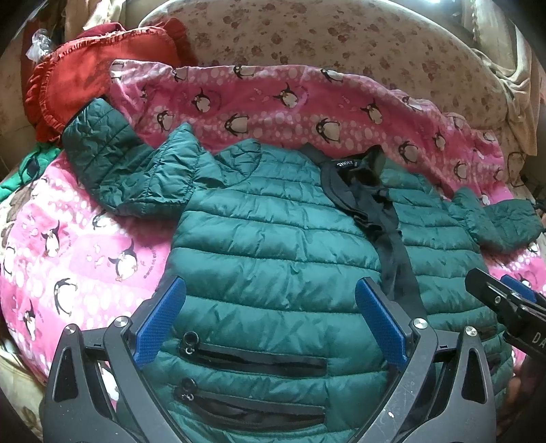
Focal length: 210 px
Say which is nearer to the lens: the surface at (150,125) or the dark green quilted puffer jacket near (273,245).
dark green quilted puffer jacket near (273,245)
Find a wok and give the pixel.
wok not visible
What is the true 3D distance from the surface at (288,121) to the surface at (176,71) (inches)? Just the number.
11.7
